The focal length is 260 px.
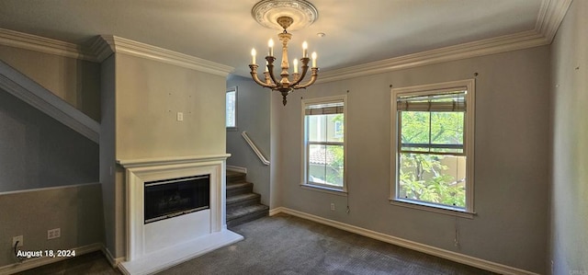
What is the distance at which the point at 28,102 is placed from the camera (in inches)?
140

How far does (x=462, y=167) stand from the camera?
3.00 meters

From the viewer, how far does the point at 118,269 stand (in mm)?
2764

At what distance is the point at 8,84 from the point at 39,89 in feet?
2.50

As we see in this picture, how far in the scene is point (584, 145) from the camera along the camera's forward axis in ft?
4.83

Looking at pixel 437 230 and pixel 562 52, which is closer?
pixel 562 52

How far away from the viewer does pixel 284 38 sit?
2.25 metres

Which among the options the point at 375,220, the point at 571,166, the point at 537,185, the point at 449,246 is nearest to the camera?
the point at 571,166

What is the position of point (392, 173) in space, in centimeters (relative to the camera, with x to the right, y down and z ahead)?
(130, 47, 345)

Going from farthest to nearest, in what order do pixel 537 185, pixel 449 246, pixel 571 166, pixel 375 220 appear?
pixel 375 220 > pixel 449 246 > pixel 537 185 > pixel 571 166

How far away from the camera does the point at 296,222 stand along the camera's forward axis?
4242 millimetres

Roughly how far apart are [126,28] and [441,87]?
11.1ft

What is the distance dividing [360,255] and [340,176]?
1274mm

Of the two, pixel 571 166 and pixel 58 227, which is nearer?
pixel 571 166

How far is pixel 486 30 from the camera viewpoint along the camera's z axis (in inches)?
97.2

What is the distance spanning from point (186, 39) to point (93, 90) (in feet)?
4.65

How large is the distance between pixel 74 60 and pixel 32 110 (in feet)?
4.82

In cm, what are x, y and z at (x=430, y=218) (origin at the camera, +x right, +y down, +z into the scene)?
(166, 98, 317)

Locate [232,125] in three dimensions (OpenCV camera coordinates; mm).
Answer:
(-1279, -250, 5469)

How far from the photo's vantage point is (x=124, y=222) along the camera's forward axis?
291cm

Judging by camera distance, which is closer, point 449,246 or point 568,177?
point 568,177

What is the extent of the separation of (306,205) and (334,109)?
1678 mm

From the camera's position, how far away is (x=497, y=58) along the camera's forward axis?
2719 millimetres
